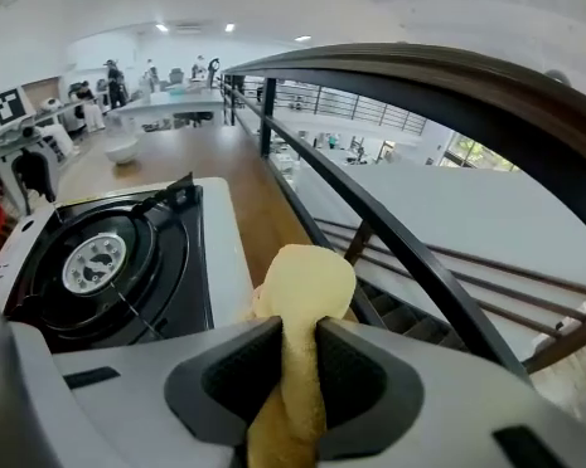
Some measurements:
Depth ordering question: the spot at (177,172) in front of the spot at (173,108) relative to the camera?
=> yes
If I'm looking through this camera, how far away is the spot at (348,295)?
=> approx. 4.6 inches
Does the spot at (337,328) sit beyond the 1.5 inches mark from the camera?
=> yes
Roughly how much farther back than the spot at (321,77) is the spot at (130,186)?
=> approx. 1.9 inches
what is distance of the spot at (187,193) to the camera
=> approx. 8.1 inches
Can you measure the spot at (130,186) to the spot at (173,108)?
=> approx. 46.9 inches
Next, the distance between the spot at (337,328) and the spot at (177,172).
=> approx. 18.3 inches
